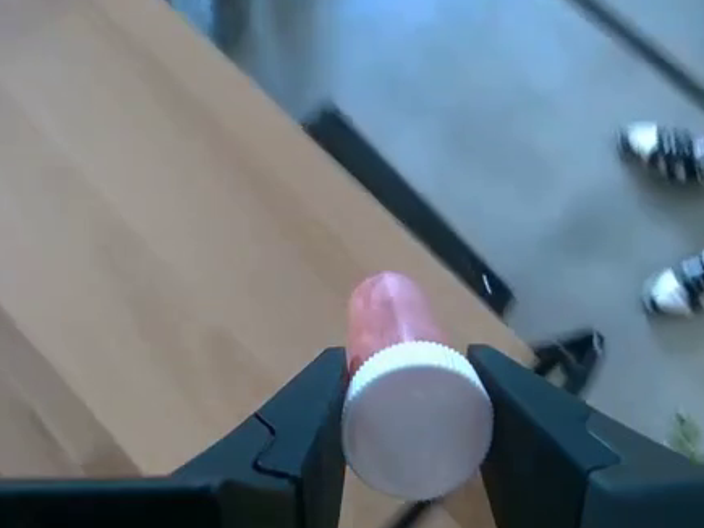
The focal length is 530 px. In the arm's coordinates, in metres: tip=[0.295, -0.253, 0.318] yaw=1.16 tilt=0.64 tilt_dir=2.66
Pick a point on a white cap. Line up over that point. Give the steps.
White cap: pixel (419, 408)
Where the gripper would land: (414, 366)
Gap right in the picture ≈ -0.002 m
Gap up in the picture ≈ -0.010 m
Picture right, in the arm's axes = (cos(yaw), sin(yaw)) = (cos(1.16), sin(1.16)) = (0.399, 0.917)
Picture up, in the arm's axes = (-sin(yaw), cos(yaw)) = (-0.917, 0.399)
Move = gap right × picture right + gap up × picture up = -0.002 × (0.399, 0.917) + (-0.010) × (-0.917, 0.399) = (0.008, -0.006) m
Goal = tip + move = (0.295, -0.253) + (0.008, -0.006) = (0.303, -0.259) m
Distance to move = √(0.008² + (-0.006)²) = 0.010 m
Lined up before the move (within 0.02 m)? 0.010 < 0.02, so yes
